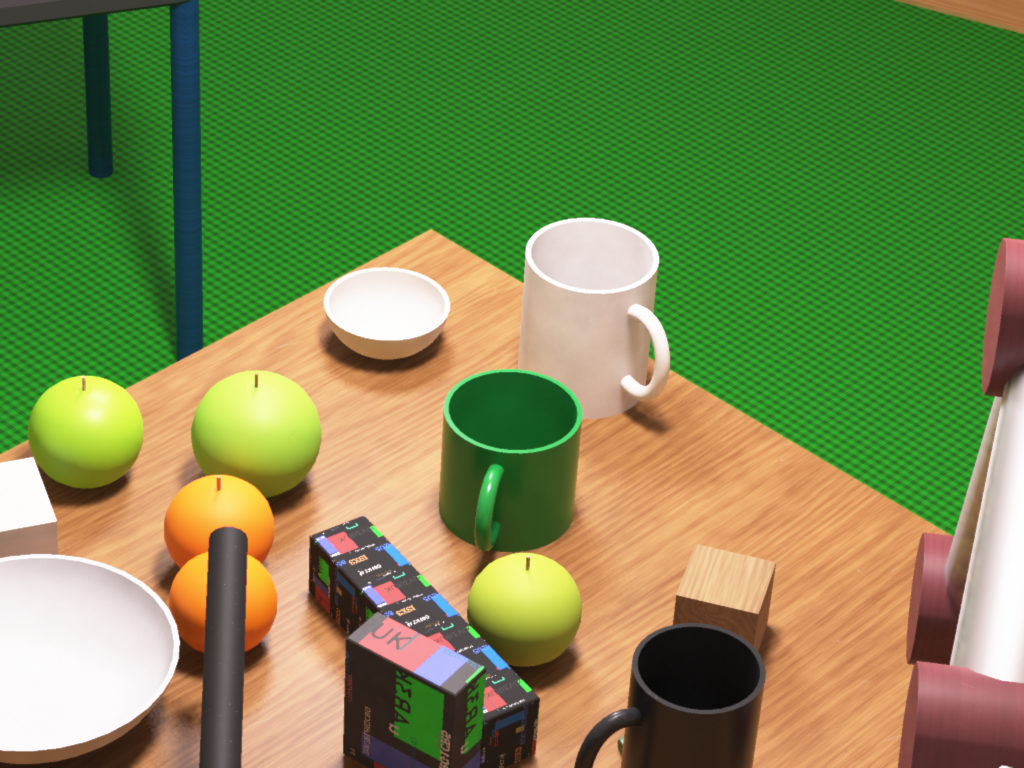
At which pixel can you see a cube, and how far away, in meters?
[726, 592], 1.682 meters

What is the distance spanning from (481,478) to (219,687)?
29.1 centimetres

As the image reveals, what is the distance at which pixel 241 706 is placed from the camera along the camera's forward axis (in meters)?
1.514

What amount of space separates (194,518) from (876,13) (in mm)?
2106

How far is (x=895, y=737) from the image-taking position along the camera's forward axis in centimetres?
166.2

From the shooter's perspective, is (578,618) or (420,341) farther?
(420,341)

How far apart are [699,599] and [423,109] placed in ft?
5.826

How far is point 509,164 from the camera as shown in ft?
10.800

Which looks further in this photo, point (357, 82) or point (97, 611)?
point (357, 82)

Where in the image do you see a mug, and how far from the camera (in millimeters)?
(589, 322), 1844 millimeters

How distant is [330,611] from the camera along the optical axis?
5.639 ft

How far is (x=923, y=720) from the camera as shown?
3.594 ft

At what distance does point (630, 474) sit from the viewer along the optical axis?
1847 mm

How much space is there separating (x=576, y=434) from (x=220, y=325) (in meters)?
1.303

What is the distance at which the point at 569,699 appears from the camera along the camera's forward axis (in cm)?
167.3

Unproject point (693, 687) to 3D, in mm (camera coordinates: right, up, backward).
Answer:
(101, -169, -1586)

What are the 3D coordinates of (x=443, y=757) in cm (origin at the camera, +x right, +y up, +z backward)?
(-3.8, -20.6, -157.3)

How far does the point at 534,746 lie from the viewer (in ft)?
5.346

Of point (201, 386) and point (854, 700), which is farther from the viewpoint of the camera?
point (201, 386)
